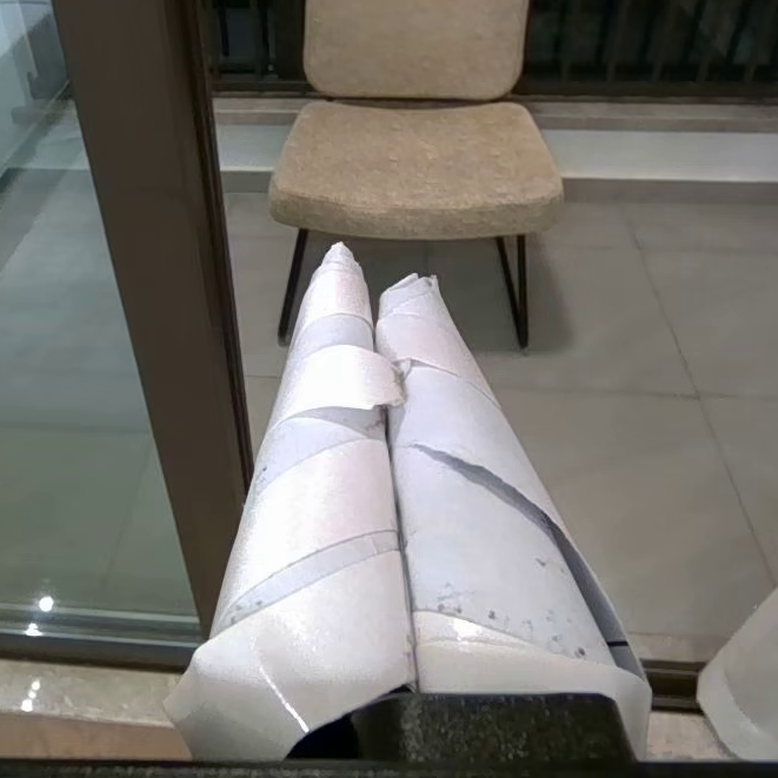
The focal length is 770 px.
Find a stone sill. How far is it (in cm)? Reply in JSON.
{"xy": [652, 117], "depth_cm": 220.2}
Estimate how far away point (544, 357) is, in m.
1.870
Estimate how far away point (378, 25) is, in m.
1.937
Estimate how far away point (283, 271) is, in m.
2.158
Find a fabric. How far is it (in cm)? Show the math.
Location: (443, 173)
Edges: (276, 170), (558, 172)
Size in pixels = √((558 − 276)² + (172 − 170)²) = 282 px
Real size ≈ 63.4 cm
Depth = focal length × real size ÷ size in pixels = 770 × 63.4 ÷ 282 = 173.1 cm
